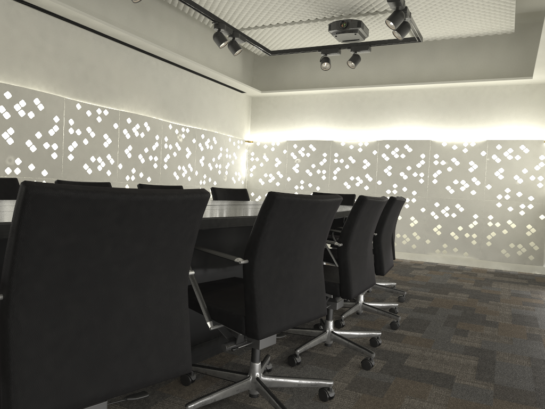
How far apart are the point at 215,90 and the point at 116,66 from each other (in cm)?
162

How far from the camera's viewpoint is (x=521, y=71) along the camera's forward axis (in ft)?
16.7

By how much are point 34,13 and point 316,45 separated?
3103 millimetres

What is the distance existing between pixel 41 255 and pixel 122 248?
15 centimetres

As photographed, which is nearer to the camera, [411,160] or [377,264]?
[377,264]

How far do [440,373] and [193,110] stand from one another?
4.14m

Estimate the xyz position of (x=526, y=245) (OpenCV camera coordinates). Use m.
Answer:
(2.66, 0.43, 4.95)

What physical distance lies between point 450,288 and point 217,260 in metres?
2.59

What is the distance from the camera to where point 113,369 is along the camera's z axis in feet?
3.22

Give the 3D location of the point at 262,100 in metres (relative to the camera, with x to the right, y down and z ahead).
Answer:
(-0.14, -1.42, 6.49)

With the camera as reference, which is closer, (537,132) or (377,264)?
(377,264)

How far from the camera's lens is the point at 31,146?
11.6 ft

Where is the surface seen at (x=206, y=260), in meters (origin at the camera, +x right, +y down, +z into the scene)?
(-0.29, 0.24, 2.05)

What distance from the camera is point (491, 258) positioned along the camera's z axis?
5090 millimetres

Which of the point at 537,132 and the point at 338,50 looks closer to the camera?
the point at 338,50

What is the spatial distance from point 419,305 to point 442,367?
1.22 metres

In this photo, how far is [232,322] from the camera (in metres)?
1.47

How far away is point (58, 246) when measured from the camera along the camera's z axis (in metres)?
0.87

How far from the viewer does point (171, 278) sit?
1.10 meters

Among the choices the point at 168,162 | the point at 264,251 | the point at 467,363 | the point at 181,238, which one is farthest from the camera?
the point at 168,162

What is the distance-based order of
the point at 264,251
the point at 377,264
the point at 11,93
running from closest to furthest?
the point at 264,251 < the point at 377,264 < the point at 11,93

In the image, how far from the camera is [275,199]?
1.37 metres

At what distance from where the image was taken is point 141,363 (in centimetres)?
104
